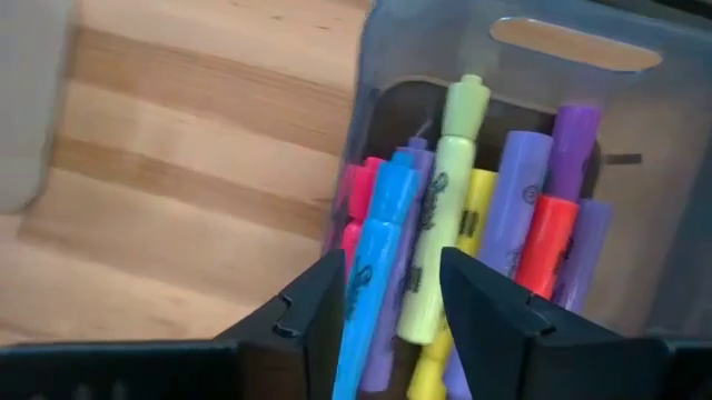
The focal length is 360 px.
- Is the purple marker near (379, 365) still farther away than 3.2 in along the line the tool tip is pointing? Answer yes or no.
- No.
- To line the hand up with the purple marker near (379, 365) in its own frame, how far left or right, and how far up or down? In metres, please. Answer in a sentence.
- Aligning the claw with the purple marker near (379, 365) in the gripper frame takes 0.003 m to the left and 0.075 m down.
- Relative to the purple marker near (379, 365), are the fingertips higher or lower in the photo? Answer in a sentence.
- The fingertips are higher in the photo.
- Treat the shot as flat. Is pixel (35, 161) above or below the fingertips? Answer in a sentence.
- Pixel (35, 161) appears above the fingertips in the shot.
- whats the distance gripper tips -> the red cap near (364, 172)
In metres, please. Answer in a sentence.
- The Euclidean distance from the gripper fingertips to the red cap near (364, 172) is 0.064 m.
